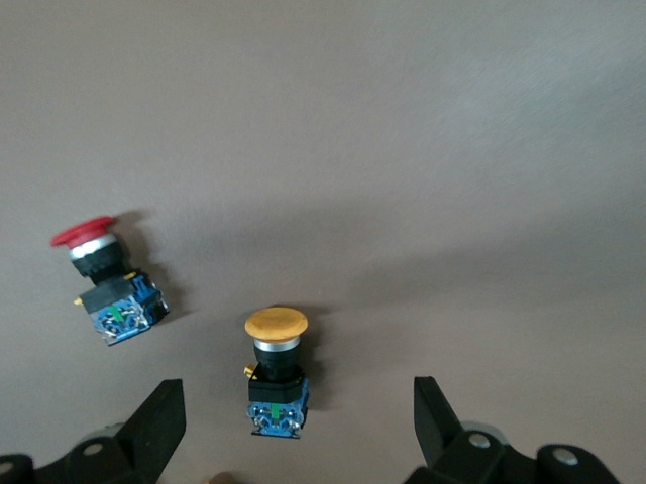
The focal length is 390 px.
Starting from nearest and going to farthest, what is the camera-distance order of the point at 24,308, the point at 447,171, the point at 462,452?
1. the point at 462,452
2. the point at 447,171
3. the point at 24,308

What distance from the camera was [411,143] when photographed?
0.767 feet

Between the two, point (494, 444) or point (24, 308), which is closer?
point (494, 444)

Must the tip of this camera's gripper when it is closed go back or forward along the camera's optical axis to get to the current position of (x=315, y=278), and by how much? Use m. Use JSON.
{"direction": "forward", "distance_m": 0.092}

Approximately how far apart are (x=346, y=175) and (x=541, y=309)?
147mm

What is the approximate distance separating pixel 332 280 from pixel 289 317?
0.036 m

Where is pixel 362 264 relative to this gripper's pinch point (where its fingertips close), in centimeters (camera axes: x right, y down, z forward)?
(3.5, -4.6, 8.7)

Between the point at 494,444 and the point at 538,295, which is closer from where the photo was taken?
the point at 494,444

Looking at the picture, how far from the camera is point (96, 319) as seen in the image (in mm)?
246

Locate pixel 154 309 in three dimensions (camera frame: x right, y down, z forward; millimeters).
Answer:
(-113, 43, 258)

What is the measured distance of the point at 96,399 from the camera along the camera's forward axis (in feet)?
0.958

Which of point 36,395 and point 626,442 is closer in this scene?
point 626,442

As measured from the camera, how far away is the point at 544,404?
0.830 feet

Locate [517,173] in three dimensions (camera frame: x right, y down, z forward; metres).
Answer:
(0.114, -0.041, 0.230)

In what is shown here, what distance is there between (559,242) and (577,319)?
51mm

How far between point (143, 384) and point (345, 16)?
0.283 meters

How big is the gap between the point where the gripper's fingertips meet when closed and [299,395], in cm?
9.1

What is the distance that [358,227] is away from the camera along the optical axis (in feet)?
0.809

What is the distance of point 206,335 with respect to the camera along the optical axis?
272mm

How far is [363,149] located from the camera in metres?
0.238

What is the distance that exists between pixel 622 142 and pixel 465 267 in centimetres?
11.2

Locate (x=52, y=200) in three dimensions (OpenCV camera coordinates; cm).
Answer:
(-18.8, -3.0, 26.7)

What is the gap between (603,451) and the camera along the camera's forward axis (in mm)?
254

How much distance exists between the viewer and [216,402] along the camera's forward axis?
28.1cm

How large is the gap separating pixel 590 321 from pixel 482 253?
0.261ft

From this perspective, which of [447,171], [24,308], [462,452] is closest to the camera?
[462,452]

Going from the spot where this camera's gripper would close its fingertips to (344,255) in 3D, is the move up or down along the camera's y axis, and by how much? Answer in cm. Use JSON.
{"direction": "up", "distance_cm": 5.2}
